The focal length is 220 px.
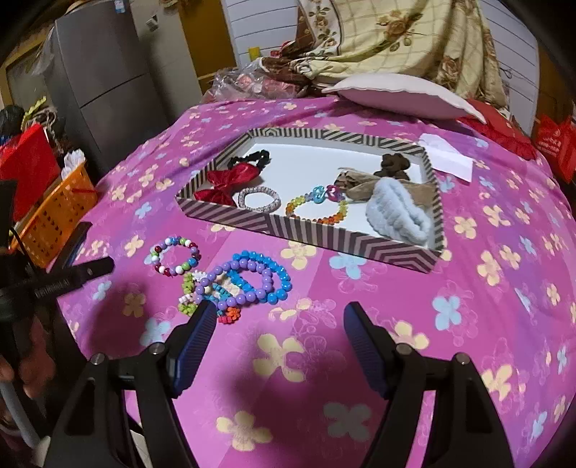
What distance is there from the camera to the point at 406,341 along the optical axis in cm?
15.4

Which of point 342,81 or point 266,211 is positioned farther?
point 342,81

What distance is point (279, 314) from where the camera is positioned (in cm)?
19.4

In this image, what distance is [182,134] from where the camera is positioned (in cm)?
58.8

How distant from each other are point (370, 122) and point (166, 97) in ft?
5.461

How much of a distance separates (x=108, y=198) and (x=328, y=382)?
1.946 ft

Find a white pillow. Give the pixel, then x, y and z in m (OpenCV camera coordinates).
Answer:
(400,95), at (0.288, -0.354, 0.369)

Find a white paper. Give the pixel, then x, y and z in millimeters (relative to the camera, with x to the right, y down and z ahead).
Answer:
(448, 158), at (304, -156, 282)

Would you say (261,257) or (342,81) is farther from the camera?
(342,81)

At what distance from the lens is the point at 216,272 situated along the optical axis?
21.7 cm

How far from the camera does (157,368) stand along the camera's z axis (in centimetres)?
6.4

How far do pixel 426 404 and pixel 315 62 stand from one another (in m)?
1.044

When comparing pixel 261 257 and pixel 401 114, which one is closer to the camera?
pixel 261 257

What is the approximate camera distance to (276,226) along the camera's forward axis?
0.234m

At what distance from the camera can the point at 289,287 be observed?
8.01 inches

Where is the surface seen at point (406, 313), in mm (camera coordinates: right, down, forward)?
(117, 61, 169)

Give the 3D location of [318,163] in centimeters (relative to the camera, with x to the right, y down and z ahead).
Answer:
(6.6, -13.5, 33.6)

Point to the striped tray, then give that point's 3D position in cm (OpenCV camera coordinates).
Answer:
[306, 232], at (2.9, -1.4, 22.1)

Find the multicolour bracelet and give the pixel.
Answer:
(158, 249)

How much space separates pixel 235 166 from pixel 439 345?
1.133 feet

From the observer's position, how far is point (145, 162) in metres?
0.519
